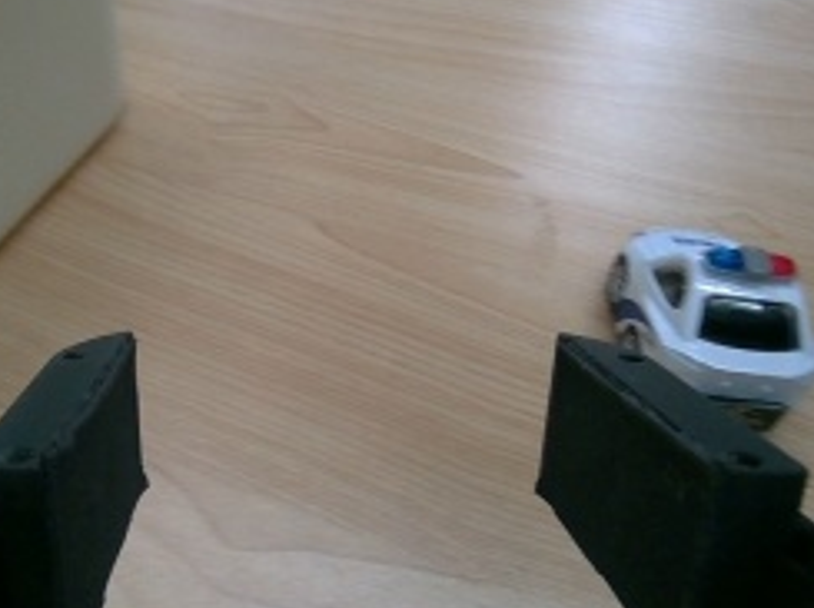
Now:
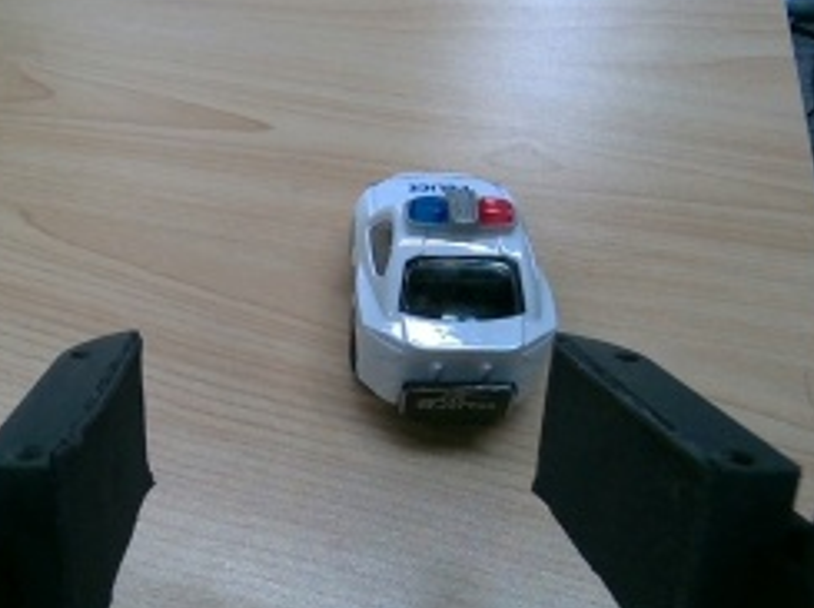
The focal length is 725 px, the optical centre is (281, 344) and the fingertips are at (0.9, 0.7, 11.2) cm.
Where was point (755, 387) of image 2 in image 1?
out of view
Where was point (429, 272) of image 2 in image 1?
[722, 309]
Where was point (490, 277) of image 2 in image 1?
[773, 318]
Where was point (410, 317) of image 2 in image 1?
[705, 343]
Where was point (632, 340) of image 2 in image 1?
out of view
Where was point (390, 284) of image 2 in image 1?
[687, 315]
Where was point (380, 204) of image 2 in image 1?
[658, 250]
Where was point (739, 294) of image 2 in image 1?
out of view
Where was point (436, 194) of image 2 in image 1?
[711, 247]
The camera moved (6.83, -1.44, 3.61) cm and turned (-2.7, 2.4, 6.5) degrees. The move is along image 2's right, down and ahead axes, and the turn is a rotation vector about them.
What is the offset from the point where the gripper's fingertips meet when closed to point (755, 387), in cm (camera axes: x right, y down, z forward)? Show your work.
Same point in image 1: out of view, so can't triangulate
Estimated depth ≈ 15.9 cm
Right of the camera = (x − centre x) × depth ÷ focal length = (755 − 281) × 15.9 ÷ 725 = 10.4 cm
Down from the camera = (y − centre y) × depth ÷ focal length = (387 − 344) × 15.9 ÷ 725 = 0.9 cm
From the fingertips = (right, down, depth) − fingertips = (10.4, 0.9, 15.9) − (0.9, 0.7, 11.2) = (9.5, 0.2, 4.7) cm
Would closing now pinch that exact spot? no
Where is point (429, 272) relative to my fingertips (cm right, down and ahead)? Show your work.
Same point in image 1: (722, 309)
Lens distortion: small
Without the rotation = (722, 309) rotated by (2.7, -2.4, -6.5) degrees = (675, 229)
Parallax in x = 675 − 429 = 246 px
Pixels from centre = 675 − 281 = 394 px
Depth = (focal length × move right − pixels from centre × move ahead) ÷ parallax = (725 × 6.83 − 394 × 3.61) ÷ 246 = (4951.75 − 1422.34) ÷ 246 = 3529.41 ÷ 246 = 14.3 cm
Right of the camera = (x − centre x) × depth ÷ focal length = (429 − 281) × 14.3 ÷ 725 = 2.9 cm
Down from the camera = (y − centre y) × depth ÷ focal length = (272 − 344) × 14.3 ÷ 725 = -1.4 cm
From the fingertips = (right, down, depth) − fingertips = (2.9, -1.4, 14.3) − (0.9, 0.7, 11.2) = (2.0, -2.1, 3.1) cm
Would closing now pinch that exact spot? no
